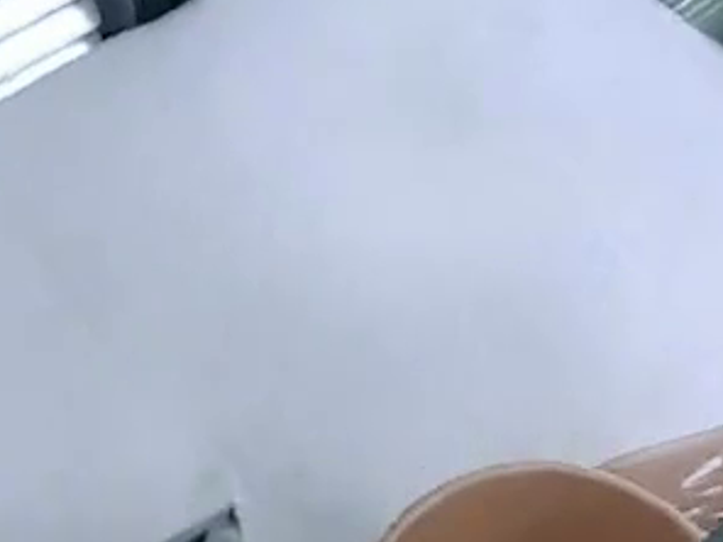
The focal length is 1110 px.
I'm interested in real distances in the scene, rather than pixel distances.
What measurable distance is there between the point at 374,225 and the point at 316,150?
0.045 metres

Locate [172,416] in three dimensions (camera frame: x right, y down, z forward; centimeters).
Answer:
(-6.8, 5.2, 39.2)

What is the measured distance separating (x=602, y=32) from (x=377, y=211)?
0.143 meters

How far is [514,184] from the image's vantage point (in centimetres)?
46.1

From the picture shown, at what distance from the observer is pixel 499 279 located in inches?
17.06

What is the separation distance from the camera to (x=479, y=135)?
476 millimetres

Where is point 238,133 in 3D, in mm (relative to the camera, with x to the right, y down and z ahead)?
(-52, -58, 467)

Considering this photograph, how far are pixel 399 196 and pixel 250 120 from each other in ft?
0.238

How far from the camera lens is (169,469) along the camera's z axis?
15.04 inches

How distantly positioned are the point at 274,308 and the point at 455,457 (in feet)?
0.287

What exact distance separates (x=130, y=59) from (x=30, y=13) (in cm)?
4.7

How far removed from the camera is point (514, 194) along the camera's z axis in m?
0.459

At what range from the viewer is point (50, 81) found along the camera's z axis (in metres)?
0.466

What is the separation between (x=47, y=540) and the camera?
14.36 inches

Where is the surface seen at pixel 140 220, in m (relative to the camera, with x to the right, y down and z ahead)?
(-0.088, -0.020, 0.437)

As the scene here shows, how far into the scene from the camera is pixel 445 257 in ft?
1.436

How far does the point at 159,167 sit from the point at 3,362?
0.350 ft

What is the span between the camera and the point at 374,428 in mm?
398
